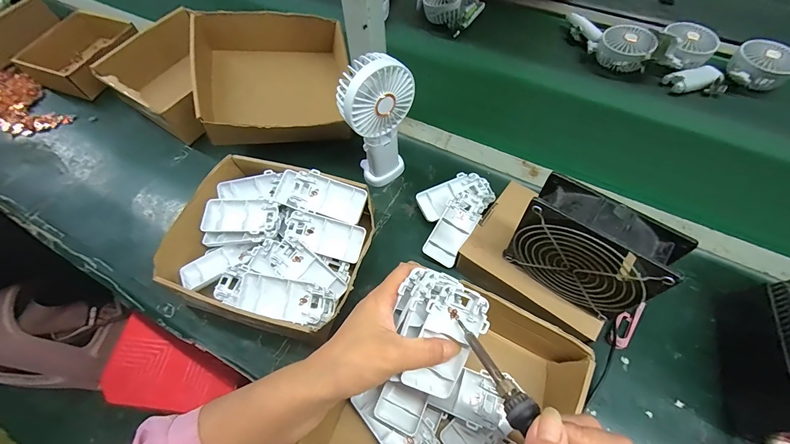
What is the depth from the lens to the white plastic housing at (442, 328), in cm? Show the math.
Edges: (468, 288), (426, 393)
Physical span across the view ~ 9.5 cm
Apparent span = sqrt((468 - 426)**2 + (393 - 288)**2) = 113 px
Focal length ~ 330 px
Distance from the camera = focal length * physical span / apparent span = 330 * 9.5 / 113 = 27.7 cm
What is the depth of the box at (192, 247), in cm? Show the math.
Edges: (177, 215), (353, 286)
Physical span across the view ~ 23.9 cm
Apparent span = sqrt((353 - 177)**2 + (286 - 215)**2) = 190 px
Distance from the camera = focal length * physical span / apparent span = 330 * 23.9 / 190 = 41.5 cm
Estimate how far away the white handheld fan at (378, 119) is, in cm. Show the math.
Edges: (386, 54), (367, 183)
Physical span across the view ~ 16.7 cm
Apparent span = sqrt((386 - 367)**2 + (183 - 54)**2) = 130 px
Distance from the camera = focal length * physical span / apparent span = 330 * 16.7 / 130 = 42.4 cm
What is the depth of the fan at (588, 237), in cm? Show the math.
Edges: (526, 209), (676, 284)
Physical span across the view ~ 15.9 cm
Apparent span = sqrt((676 - 526)**2 + (284 - 209)**2) = 168 px
Distance from the camera = focal length * physical span / apparent span = 330 * 15.9 / 168 = 31.2 cm
